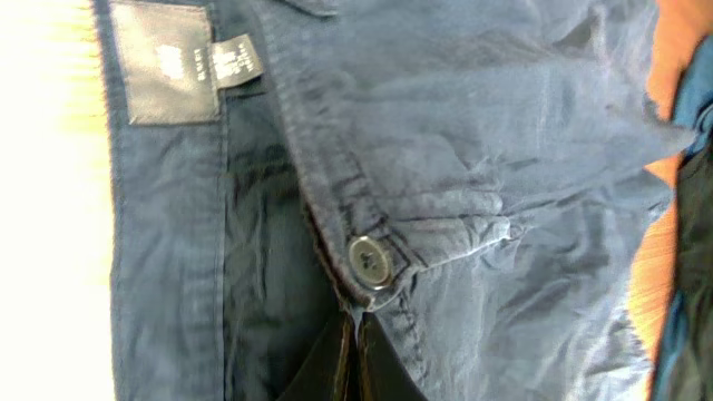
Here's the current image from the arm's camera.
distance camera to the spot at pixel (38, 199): 12 cm
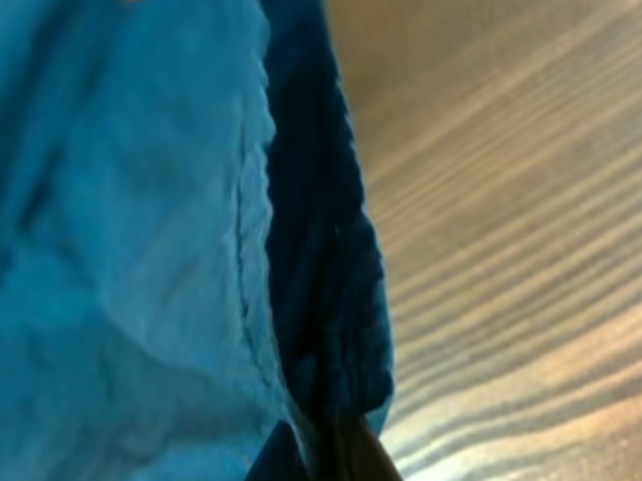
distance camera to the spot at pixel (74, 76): 28 cm
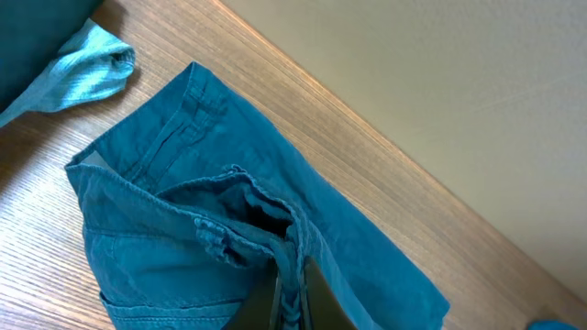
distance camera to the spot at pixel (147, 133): 29 cm
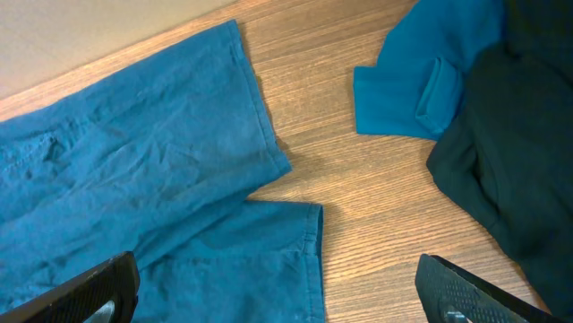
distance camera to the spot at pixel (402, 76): 31 cm
